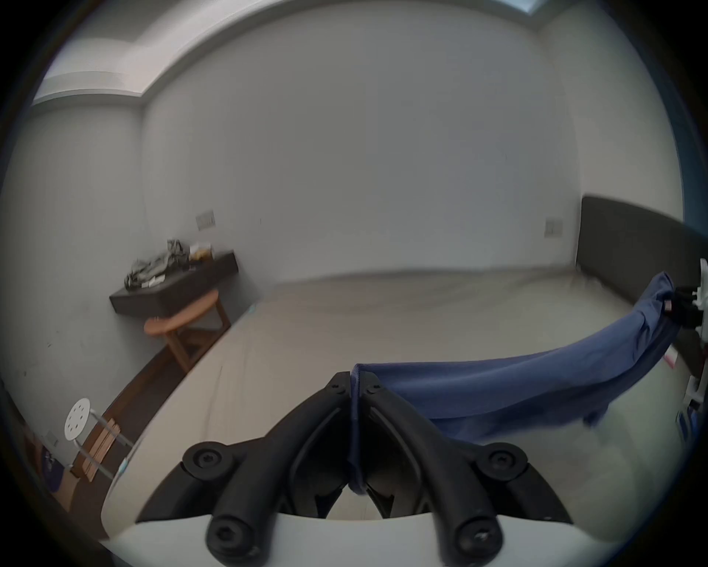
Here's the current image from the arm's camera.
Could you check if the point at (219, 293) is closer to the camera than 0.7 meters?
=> No
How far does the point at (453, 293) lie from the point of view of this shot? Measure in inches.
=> 33
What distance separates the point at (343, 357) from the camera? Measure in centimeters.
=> 59
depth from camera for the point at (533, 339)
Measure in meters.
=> 0.49
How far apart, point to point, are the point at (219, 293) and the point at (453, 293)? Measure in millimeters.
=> 1495
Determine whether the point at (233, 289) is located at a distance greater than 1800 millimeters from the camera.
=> No
